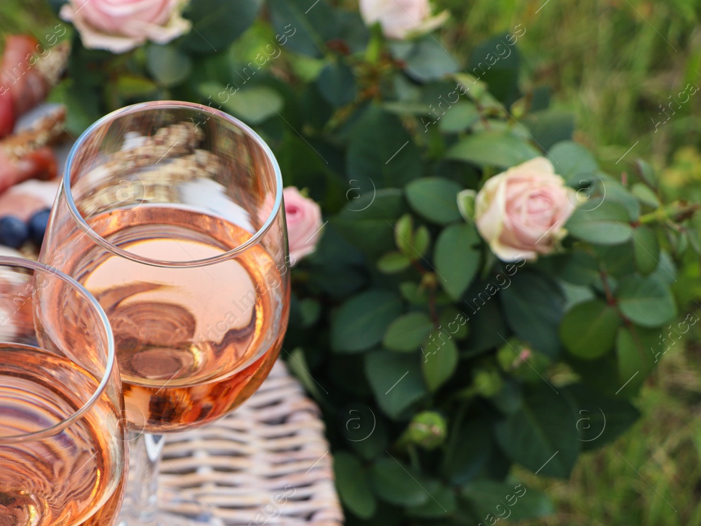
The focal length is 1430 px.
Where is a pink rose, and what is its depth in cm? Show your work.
Position in the image: (524, 210)
Edge pixels: (484, 239), (563, 179)
Span in the image = √((563 − 484)² + (239 − 179)²) = 99 px
Real span ≈ 4.0 cm
Depth = focal length × real span / span in the image = 1430 × 4.0 / 99 = 57.8 cm
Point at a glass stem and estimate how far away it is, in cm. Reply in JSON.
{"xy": [144, 494], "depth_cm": 53.9}
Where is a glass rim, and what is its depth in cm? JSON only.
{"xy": [1, 263], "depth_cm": 43.4}
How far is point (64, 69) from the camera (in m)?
0.68
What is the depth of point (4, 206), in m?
0.64
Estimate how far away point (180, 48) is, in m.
0.67
